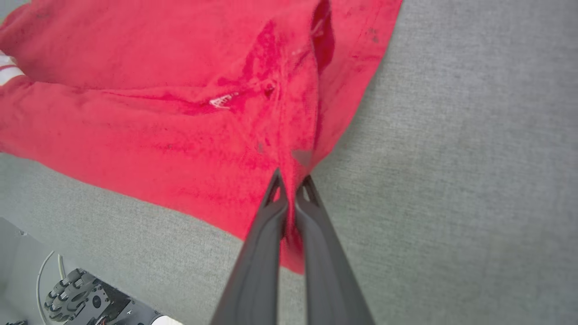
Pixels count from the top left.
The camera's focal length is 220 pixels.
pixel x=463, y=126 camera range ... 5.2 inches
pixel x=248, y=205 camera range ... 5.8 inches
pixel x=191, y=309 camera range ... 6.7 inches
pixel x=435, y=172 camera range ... 5.2 inches
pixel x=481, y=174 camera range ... 5.0 inches
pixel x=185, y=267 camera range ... 6.7 inches
